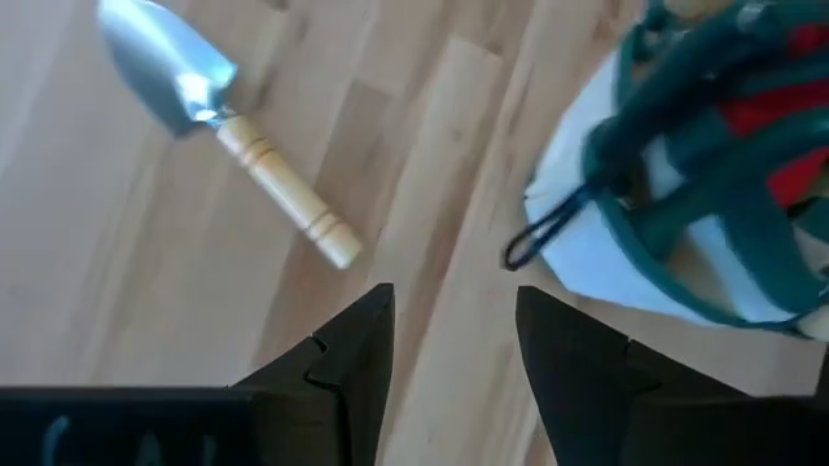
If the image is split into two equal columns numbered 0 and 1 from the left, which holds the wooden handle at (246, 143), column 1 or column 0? Column 0
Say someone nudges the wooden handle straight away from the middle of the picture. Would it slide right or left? Left
